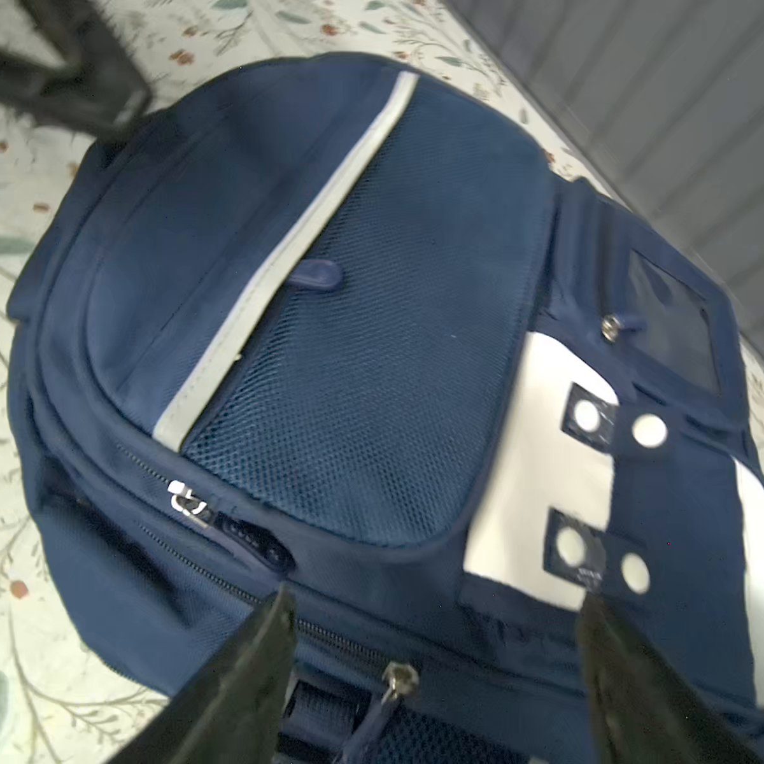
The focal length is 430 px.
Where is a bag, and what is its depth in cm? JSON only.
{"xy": [379, 380], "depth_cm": 17.0}
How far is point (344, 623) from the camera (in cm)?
15.2
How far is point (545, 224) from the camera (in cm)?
24.2
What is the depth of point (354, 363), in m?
0.169
